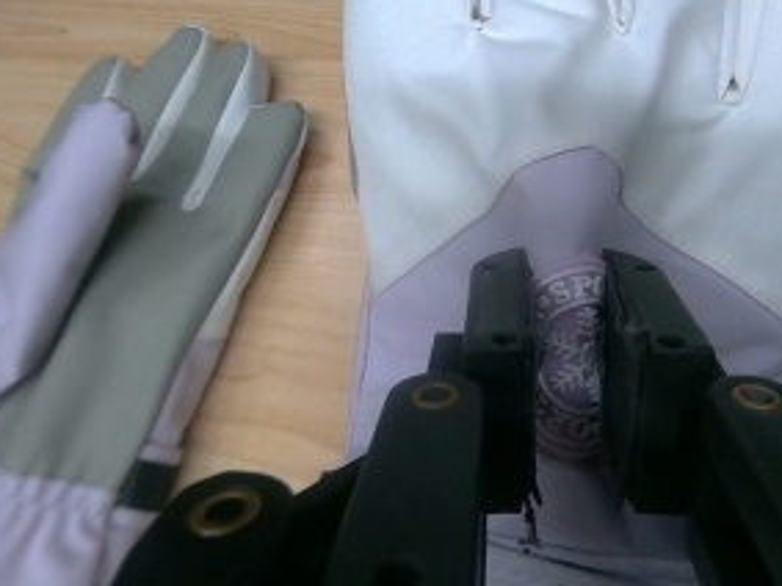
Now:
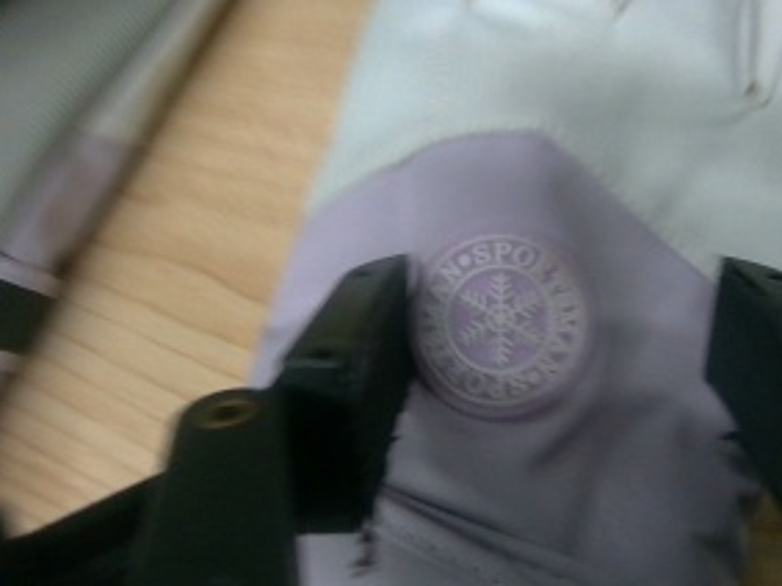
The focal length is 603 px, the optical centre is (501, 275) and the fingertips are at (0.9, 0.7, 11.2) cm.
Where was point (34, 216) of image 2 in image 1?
[168, 406]
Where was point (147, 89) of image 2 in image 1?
[233, 294]
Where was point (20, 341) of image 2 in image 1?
[159, 502]
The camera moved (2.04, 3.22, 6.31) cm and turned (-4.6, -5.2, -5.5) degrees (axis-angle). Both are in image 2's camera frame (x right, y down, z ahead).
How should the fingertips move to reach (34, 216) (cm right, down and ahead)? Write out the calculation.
Match in image 1: (168, 406)
Lens distortion: small
Corrected for the turn = (168, 406) rotated by (4.6, 5.2, 5.5) degrees = (232, 323)
Disparity in x = 232 − 34 = 198 px
Pixels from centre = 232 − 501 = -269 px
Depth = (focal length × move right − pixels from centre × move ahead) ÷ disparity = (603 × 2.04 − (-269) × 6.31) ÷ 198 = (1230.12 − (-1697.39)) ÷ 198 = 2927.51 ÷ 198 = 14.8 cm
Right of the camera = (x − centre x) × depth ÷ focal length = (34 − 501) × 14.8 ÷ 603 = -11.5 cm
Down from the camera = (y − centre y) × depth ÷ focal length = (216 − 275) × 14.8 ÷ 603 = -1.4 cm
From the fingertips = (right, down, depth) − fingertips = (-11.5, -1.4, 14.8) − (0.9, 0.7, 11.2) = (-12.4, -2.1, 3.6) cm
Between the fingers? no
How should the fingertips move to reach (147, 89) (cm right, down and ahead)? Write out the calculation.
Match in image 1: (233, 294)
Lens distortion: small
Corrected for the turn = (233, 294) rotated by (4.6, 5.2, 5.5) degrees = (297, 223)
Disparity in x = 297 − 147 = 150 px
Pixels from centre = 297 − 501 = -204 px
Depth = (focal length × move right − pixels from centre × move ahead) ÷ disparity = (603 × 2.04 − (-204) × 6.31) ÷ 150 = (1230.12 − (-1287.24)) ÷ 150 = 2517.36 ÷ 150 = 16.8 cm
Right of the camera = (x − centre x) × depth ÷ focal length = (147 − 501) × 16.8 ÷ 603 = -9.9 cm
Down from the camera = (y − centre y) × depth ÷ focal length = (89 − 275) × 16.8 ÷ 603 = -5.2 cm
From the fingertips = (right, down, depth) − fingertips = (-9.9, -5.2, 16.8) − (0.9, 0.7, 11.2) = (-10.8, -5.9, 5.6) cm
Between the fingers? no
